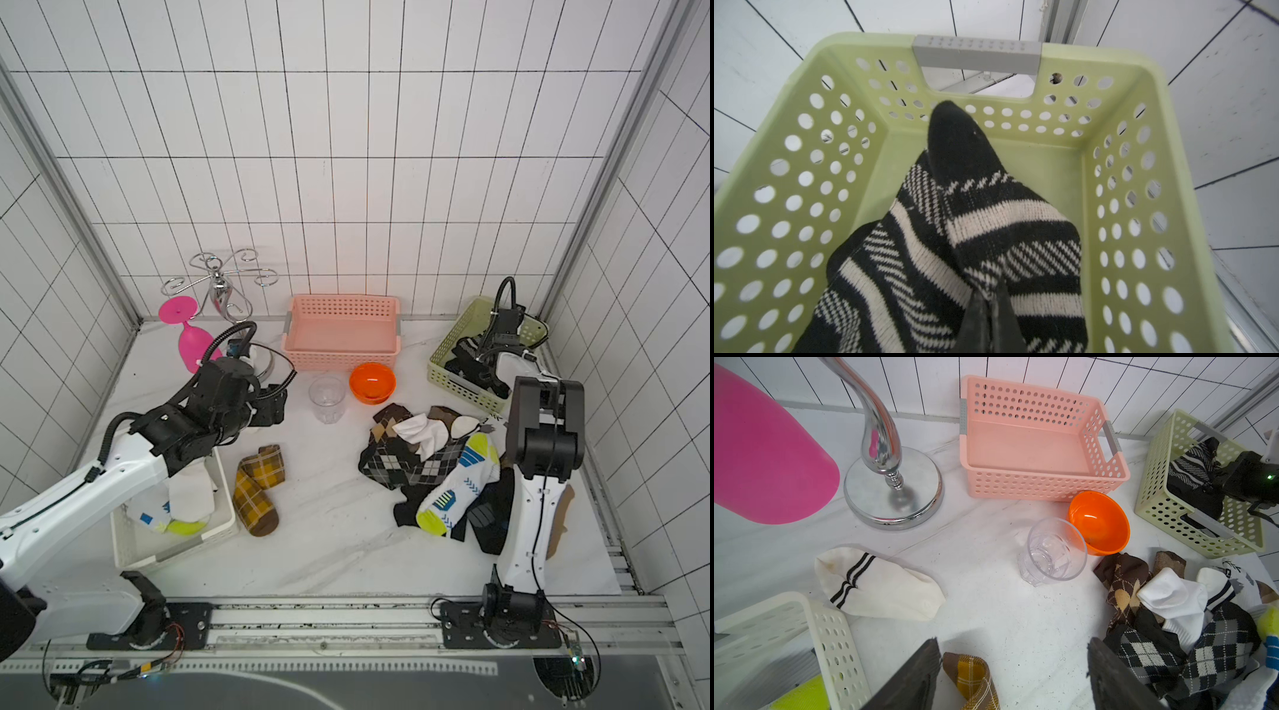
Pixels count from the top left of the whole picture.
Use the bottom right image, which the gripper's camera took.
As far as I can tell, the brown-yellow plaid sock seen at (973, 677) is 0.231 m from the camera.
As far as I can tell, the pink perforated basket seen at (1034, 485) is 0.336 m from the camera.
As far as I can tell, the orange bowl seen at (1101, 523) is 0.369 m from the camera.
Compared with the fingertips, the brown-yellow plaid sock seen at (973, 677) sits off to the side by 0.038 m left.
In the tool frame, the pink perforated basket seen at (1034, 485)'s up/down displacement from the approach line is 0.006 m up.
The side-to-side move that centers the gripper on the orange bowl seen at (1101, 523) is 0.177 m right.
